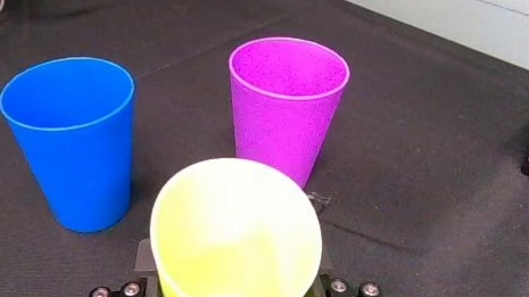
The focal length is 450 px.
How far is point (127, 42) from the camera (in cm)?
42.8
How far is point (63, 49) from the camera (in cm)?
41.6
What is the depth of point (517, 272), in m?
0.23
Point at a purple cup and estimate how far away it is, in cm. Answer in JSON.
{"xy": [287, 105], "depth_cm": 21.5}
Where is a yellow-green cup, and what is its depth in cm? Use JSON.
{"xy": [231, 241], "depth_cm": 18.7}
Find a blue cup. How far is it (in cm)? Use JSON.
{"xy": [71, 139], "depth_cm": 19.5}
